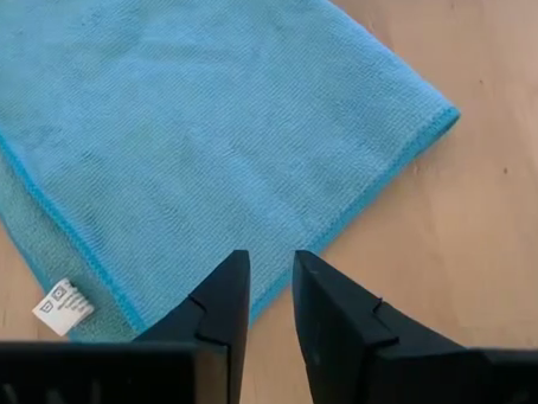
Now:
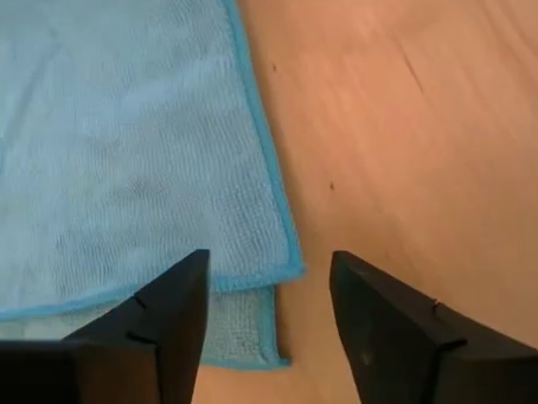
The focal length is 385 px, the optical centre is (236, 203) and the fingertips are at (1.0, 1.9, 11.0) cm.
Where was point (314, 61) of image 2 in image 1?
[513, 88]
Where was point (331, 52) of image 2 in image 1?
[527, 86]
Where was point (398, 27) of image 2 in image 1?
out of view
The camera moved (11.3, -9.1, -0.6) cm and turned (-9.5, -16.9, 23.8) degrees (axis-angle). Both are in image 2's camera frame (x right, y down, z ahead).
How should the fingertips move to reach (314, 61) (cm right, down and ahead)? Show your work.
In image 1: (513, 88)
Lens distortion: small
Corrected for the turn = (513, 88) rotated by (9.5, 16.9, -23.8) degrees = (656, -219)
Disparity in x = 656 - 314 = 342 px
Pixels from centre = 656 - 236 = 420 px
Depth = (focal length * move right - pixels from centre * move ahead) / disparity = (385 * 11.3 - 420 * (-0.6)) / 342 = (4350.5 - (-252)) / 342 = 4602.5 / 342 = 13.5 cm
Right of the camera = (x - centre x) * depth / focal length = (314 - 236) * 13.5 / 385 = 2.7 cm
Down from the camera = (y - centre y) * depth / focal length = (61 - 203) * 13.5 / 385 = -5.0 cm
From the fingertips = (right, down, depth) - fingertips = (2.7, -5.0, 13.5) - (1.0, 1.9, 11.0) = (1.7, -6.9, 2.5) cm
Is that point where the fingertips would close? no
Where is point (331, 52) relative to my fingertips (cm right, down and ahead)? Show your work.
In image 1: (527, 86)
Lens distortion: small
Corrected for the turn = (527, 86) rotated by (9.5, 16.9, -23.8) degrees = (680, -237)
Disparity in x = 680 - 331 = 349 px
Pixels from centre = 680 - 236 = 444 px
Depth = (focal length * move right - pixels from centre * move ahead) / disparity = (385 * 11.3 - 444 * (-0.6)) / 349 = (4350.5 - (-266.4)) / 349 = 4616.9 / 349 = 13.2 cm
Right of the camera = (x - centre x) * depth / focal length = (331 - 236) * 13.2 / 385 = 3.3 cm
Down from the camera = (y - centre y) * depth / focal length = (52 - 203) * 13.2 / 385 = -5.2 cm
From the fingertips = (right, down, depth) - fingertips = (3.3, -5.2, 13.2) - (1.0, 1.9, 11.0) = (2.3, -7.1, 2.2) cm
Is that point where the fingertips would close? no
